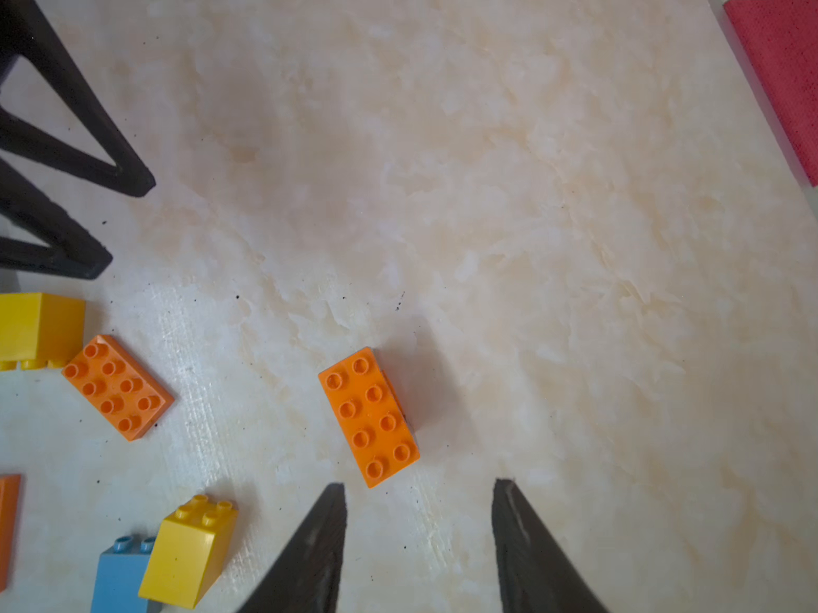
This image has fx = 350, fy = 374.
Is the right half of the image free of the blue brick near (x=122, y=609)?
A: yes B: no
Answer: A: yes
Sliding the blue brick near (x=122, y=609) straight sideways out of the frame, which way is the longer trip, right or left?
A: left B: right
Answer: B: right
